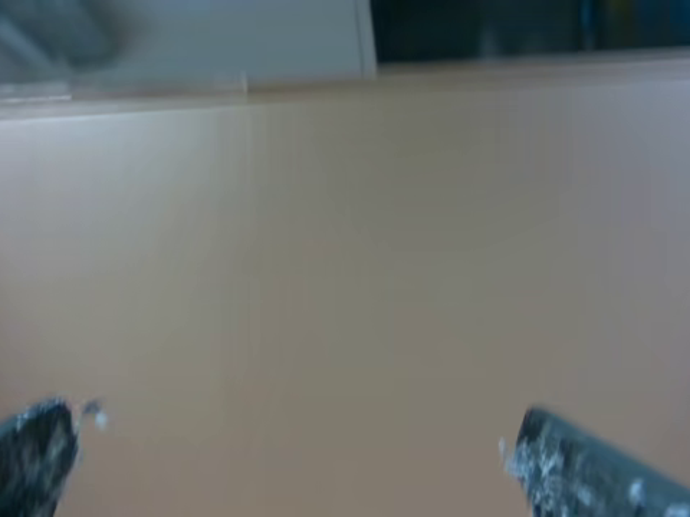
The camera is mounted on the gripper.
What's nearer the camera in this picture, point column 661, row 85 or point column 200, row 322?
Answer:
point column 200, row 322
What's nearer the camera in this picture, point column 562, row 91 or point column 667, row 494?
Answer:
point column 667, row 494
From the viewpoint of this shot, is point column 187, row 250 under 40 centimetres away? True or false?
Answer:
false
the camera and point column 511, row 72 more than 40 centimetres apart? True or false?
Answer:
true
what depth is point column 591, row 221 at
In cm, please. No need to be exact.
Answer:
72 centimetres
